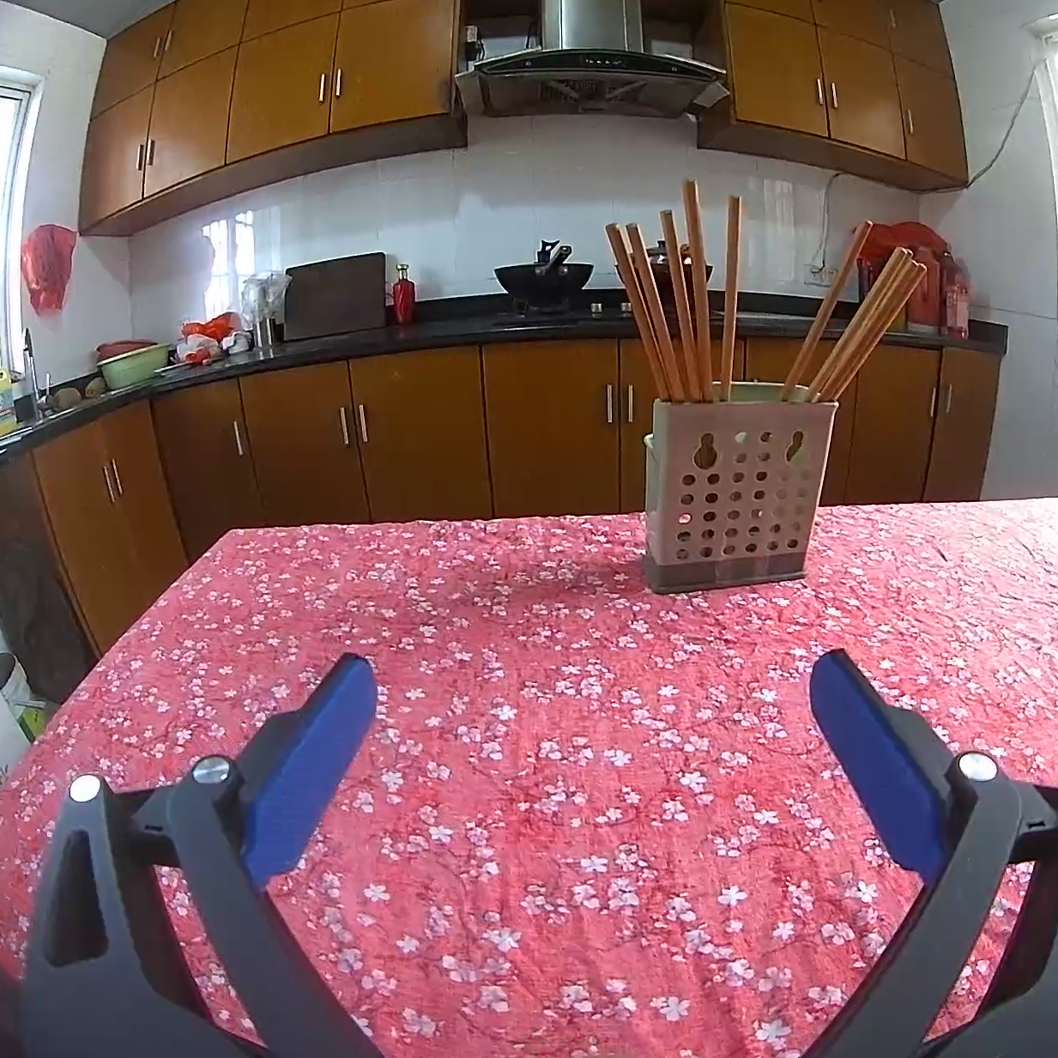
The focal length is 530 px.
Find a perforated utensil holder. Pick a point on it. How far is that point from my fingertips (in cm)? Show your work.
Where the fingertips would meet: pixel (594, 650), depth ≈ 13.1 cm
Perforated utensil holder: pixel (733, 474), depth ≈ 35.1 cm
Ahead = object depth - fingertip depth = 35.1 - 13.1 = 22.0 cm
Right of the fingertips ≈ 9.4 cm
Down from the fingertips ≈ -6.2 cm
Distance = sqrt(ahead^2 + right^2 + down^2) = sqrt(22.0^2 + 9.4^2 + (-6.2)^2) = 24.7 cm
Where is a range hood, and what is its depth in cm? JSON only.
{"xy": [589, 63], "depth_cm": 115.3}
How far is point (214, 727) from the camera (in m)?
0.232
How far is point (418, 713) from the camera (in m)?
0.266
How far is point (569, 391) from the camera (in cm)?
142.9
